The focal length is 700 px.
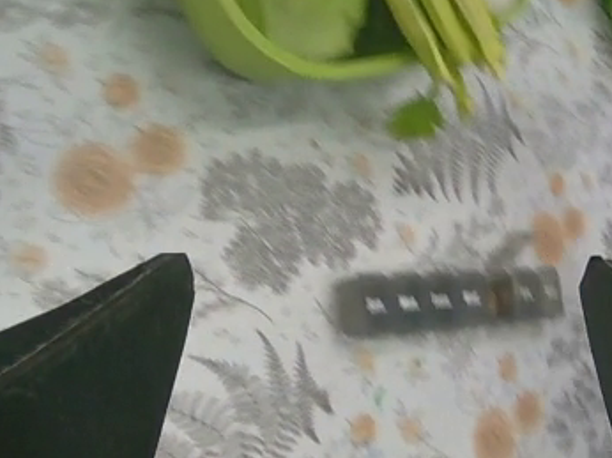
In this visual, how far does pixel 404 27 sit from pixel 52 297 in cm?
23.7

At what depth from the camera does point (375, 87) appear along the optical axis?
0.497 metres

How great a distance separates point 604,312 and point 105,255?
300 millimetres

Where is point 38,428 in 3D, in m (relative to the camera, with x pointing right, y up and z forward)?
(-0.033, -0.025, 0.092)

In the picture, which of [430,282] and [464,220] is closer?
[430,282]

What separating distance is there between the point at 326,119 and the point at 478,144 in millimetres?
144

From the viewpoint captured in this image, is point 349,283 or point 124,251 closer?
point 124,251

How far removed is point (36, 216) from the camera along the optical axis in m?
0.367

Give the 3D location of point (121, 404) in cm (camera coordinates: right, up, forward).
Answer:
(-2.9, -2.8, 11.7)

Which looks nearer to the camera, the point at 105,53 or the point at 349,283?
the point at 105,53

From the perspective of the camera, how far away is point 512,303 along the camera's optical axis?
502 mm

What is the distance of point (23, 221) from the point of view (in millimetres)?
364

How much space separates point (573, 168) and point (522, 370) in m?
0.196

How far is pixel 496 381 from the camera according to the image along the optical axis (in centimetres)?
50.9

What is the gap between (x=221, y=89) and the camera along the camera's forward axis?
433 mm

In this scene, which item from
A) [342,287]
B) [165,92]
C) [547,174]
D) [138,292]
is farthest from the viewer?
[547,174]

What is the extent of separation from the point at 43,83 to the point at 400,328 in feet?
0.824

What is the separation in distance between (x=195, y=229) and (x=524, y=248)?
27.8 cm

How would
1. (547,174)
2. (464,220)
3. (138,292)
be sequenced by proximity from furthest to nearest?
(547,174) → (464,220) → (138,292)

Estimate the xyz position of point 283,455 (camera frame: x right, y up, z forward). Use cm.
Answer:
(-1.2, -13.0, 41.3)

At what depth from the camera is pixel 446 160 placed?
0.521 metres

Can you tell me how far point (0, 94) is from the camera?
0.368 m

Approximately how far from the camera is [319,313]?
441 millimetres
